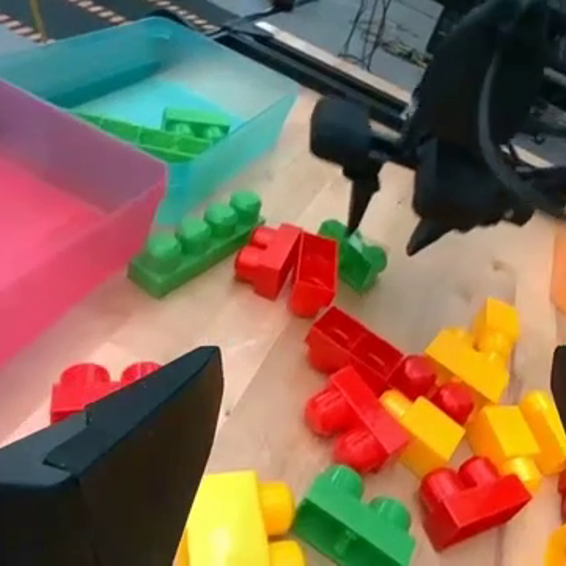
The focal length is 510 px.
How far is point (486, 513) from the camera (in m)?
0.303
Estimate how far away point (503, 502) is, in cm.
31.3
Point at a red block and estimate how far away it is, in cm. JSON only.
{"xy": [470, 500], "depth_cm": 30.7}
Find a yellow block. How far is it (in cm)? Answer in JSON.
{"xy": [436, 433], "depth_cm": 33.3}
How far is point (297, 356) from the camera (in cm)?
38.1
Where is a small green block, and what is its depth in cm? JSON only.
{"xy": [178, 257], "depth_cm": 37.3}
